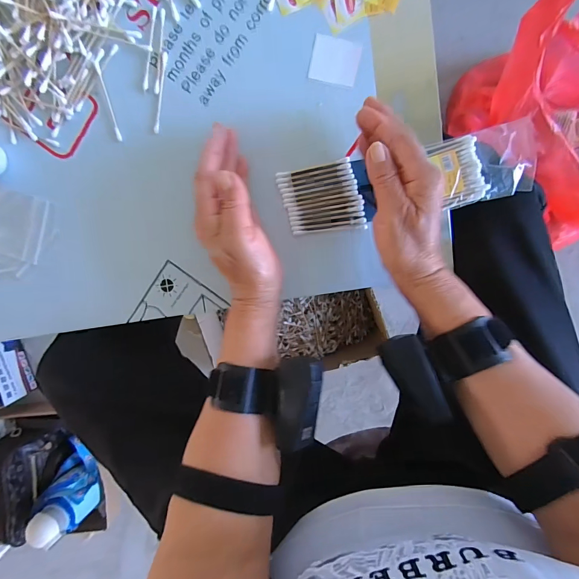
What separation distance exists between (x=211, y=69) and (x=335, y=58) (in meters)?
0.118

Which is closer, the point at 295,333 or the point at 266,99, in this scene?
the point at 266,99

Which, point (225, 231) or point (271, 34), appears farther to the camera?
point (271, 34)

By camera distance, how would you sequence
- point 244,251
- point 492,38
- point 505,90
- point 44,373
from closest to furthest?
point 244,251
point 44,373
point 505,90
point 492,38

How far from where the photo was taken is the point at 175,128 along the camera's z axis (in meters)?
0.338

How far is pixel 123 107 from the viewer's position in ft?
1.101

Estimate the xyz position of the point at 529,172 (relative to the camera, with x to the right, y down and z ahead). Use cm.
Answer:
(22.2, -10.8, 32.0)

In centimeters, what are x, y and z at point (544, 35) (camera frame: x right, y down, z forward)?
(35.7, -35.5, 48.2)

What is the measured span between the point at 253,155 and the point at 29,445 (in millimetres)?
840

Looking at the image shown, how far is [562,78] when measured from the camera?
2.039 feet

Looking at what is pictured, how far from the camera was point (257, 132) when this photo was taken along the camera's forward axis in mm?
334

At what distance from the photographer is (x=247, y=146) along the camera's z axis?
335 mm

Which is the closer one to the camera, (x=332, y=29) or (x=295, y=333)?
(x=332, y=29)

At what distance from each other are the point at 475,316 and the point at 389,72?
0.236m

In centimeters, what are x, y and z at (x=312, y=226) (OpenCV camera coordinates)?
(2.3, -6.4, 34.8)

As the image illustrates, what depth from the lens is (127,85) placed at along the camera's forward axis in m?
0.333

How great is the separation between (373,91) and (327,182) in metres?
0.092

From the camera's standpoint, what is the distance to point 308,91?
328 millimetres

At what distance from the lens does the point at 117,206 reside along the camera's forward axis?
1.149ft

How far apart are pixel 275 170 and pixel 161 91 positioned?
0.133 m

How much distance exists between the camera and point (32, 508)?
0.766 metres

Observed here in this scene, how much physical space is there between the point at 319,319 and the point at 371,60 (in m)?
0.498

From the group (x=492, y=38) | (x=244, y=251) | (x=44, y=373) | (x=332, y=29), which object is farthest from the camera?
(x=492, y=38)
